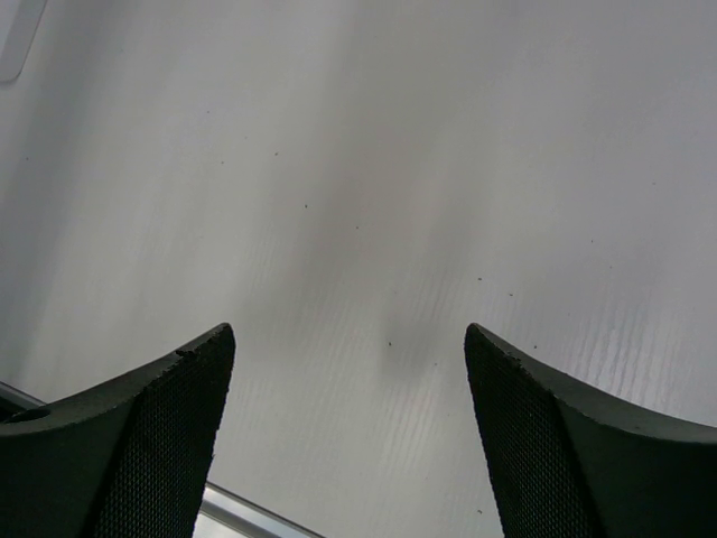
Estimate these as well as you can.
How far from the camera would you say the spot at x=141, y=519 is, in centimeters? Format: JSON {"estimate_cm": 8.4}
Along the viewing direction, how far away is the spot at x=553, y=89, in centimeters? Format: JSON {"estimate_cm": 26.9}
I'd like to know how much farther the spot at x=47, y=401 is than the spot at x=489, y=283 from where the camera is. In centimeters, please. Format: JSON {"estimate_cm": 8.6}
